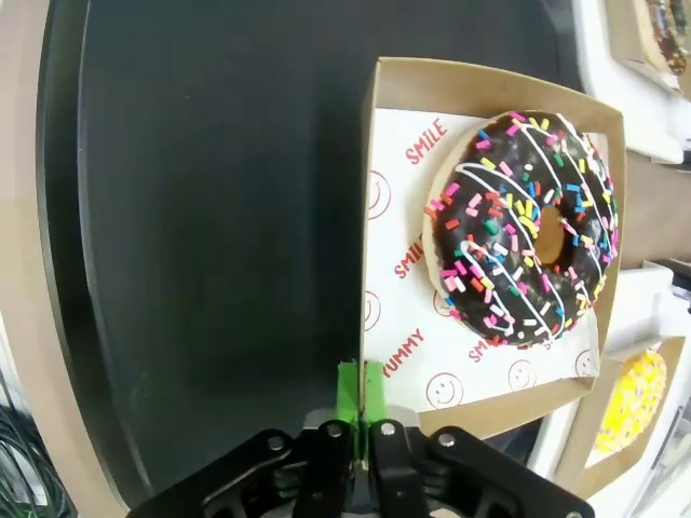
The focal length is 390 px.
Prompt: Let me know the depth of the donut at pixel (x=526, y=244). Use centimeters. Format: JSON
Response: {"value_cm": 11.4}

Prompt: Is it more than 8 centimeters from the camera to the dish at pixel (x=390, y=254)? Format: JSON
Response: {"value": true}

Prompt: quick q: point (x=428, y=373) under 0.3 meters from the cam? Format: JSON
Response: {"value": true}

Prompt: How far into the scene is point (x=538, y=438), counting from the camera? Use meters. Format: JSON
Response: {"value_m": 0.236}

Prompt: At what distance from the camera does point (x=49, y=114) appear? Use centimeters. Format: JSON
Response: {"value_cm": 11.0}

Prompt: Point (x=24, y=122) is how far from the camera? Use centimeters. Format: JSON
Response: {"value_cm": 11.4}

